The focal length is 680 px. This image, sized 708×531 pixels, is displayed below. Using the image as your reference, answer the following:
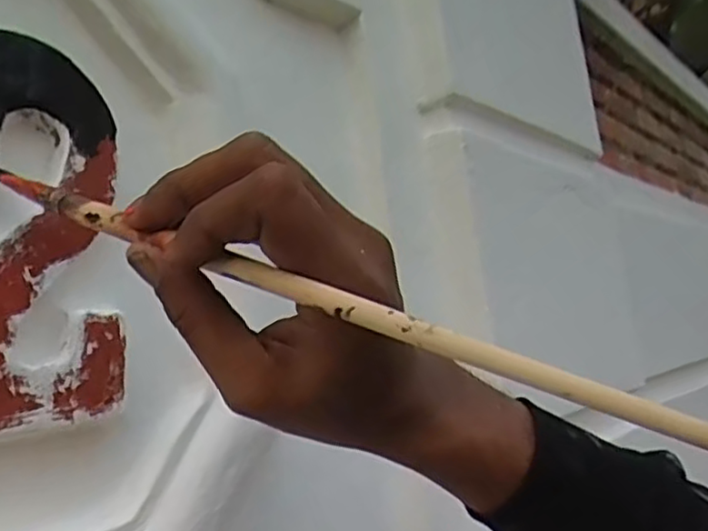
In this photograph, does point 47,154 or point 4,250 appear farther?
point 47,154

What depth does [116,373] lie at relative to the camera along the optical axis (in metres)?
0.348

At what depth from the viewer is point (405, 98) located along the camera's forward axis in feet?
1.991

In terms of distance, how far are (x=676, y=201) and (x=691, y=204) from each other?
102 mm

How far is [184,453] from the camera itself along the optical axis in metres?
0.372

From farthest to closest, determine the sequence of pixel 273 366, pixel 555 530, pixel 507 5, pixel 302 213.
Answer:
pixel 507 5, pixel 555 530, pixel 273 366, pixel 302 213

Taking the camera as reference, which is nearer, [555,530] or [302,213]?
[302,213]

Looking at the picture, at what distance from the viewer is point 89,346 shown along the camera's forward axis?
0.338 m

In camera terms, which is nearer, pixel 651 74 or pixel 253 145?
pixel 253 145

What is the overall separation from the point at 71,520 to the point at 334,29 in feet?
1.427

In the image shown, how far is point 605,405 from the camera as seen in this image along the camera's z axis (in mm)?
164

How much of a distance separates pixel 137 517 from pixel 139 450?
1.37 inches

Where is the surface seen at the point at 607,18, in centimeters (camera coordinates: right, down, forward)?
(46.4, -45.3, 127.6)

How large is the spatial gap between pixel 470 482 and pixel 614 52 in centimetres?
120.9

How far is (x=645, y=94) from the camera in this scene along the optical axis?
4.564ft

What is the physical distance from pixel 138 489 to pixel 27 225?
0.483 ft

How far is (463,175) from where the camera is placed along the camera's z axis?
1.927 ft

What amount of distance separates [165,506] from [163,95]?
23.8 centimetres

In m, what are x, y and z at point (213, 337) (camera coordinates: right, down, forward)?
(-0.051, 0.026, 0.242)

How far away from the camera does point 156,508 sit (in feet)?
1.150

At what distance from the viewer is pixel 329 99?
540 millimetres

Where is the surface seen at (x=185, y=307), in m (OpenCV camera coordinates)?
(-0.060, 0.015, 0.240)

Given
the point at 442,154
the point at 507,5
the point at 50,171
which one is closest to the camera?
the point at 50,171
